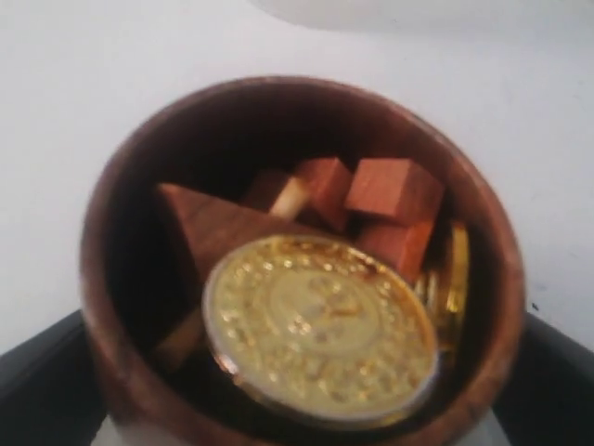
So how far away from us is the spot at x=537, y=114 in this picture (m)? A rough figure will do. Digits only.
0.23
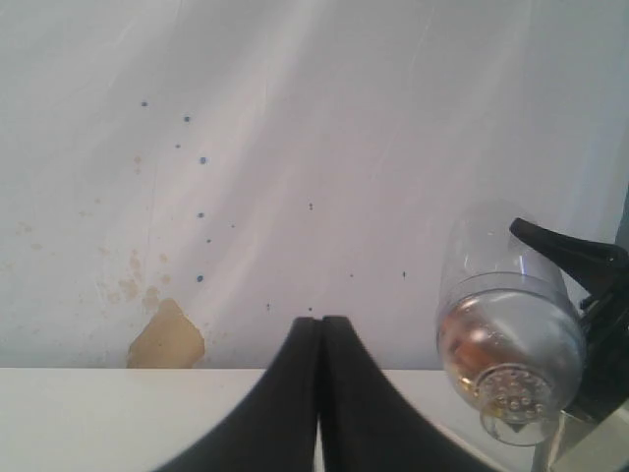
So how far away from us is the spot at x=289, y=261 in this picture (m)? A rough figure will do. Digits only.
0.80
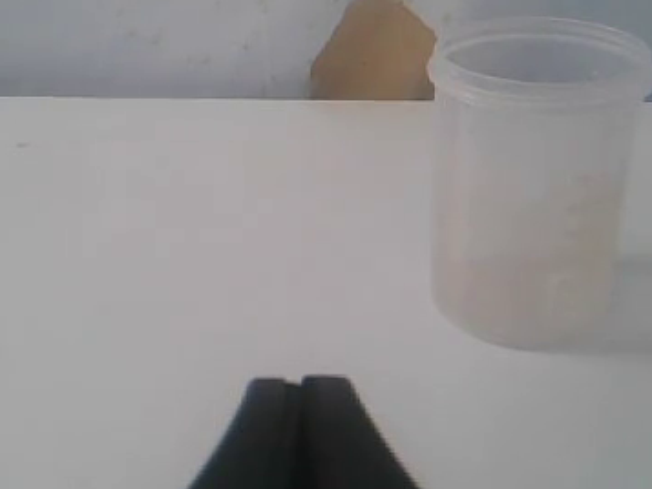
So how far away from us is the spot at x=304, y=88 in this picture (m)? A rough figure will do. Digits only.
0.78
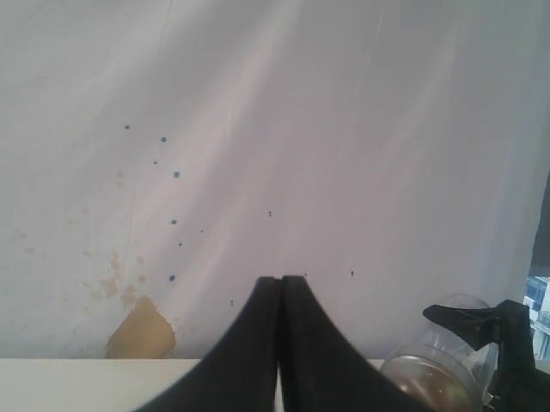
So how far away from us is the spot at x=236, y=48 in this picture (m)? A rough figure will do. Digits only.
0.71
